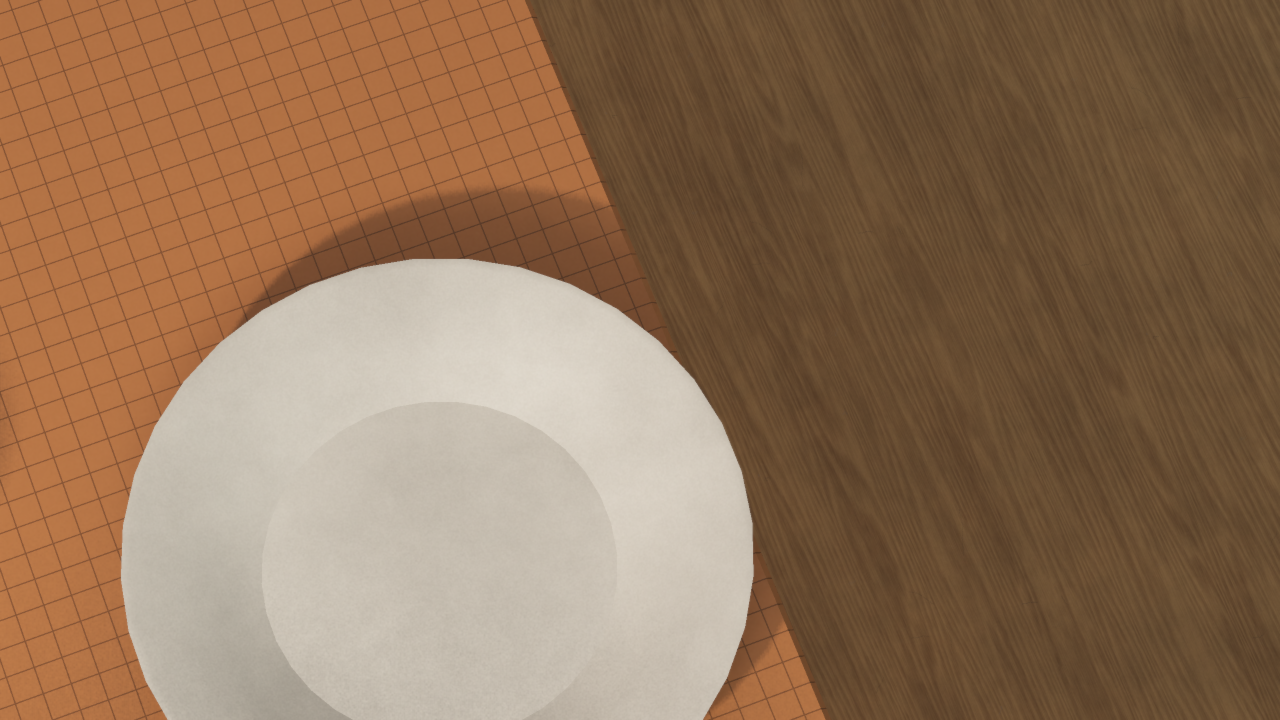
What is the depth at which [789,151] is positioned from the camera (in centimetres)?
200.2

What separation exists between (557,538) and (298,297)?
4.53 inches

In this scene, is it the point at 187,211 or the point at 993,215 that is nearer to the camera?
the point at 187,211

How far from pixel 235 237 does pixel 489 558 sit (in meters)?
0.142

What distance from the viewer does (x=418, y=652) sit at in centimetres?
125.2

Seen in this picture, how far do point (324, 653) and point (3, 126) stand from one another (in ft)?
0.711

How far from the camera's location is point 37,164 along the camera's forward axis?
1315 mm

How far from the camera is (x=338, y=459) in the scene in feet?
4.183

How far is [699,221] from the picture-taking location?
1.988 m

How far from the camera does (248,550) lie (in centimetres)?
126.2

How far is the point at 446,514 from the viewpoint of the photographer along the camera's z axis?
1269 mm

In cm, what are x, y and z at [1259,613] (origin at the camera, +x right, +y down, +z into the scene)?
(30.3, 12.4, 191.8)

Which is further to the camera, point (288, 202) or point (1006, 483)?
point (1006, 483)

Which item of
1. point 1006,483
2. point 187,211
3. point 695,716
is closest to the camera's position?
point 695,716

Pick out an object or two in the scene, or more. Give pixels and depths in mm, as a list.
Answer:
- plate [437, 512]: 1269 mm

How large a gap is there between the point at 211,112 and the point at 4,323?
0.101 m

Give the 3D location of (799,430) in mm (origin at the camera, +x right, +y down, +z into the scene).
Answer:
(79, 35, 1948)

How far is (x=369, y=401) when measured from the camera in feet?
4.201
